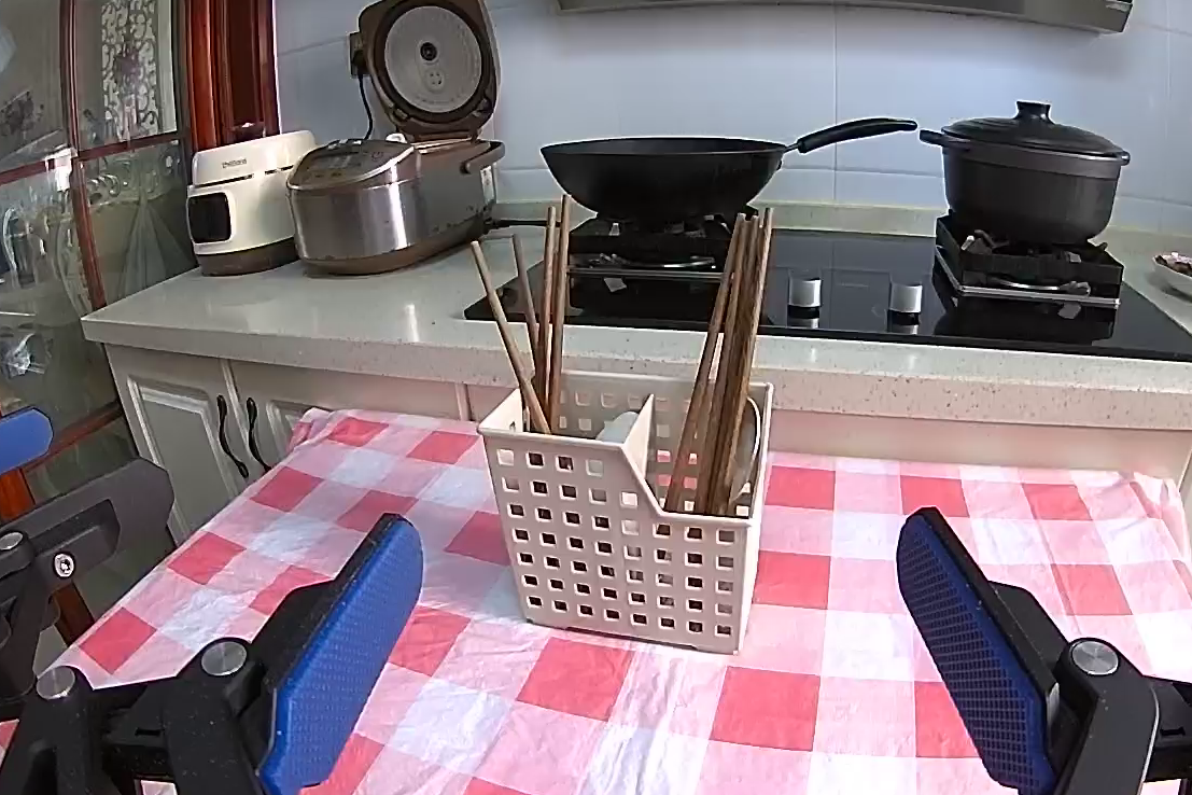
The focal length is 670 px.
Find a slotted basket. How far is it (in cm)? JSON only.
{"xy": [599, 556], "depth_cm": 36.0}
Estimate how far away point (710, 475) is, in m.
0.377
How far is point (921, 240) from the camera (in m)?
0.945
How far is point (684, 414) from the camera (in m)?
0.400
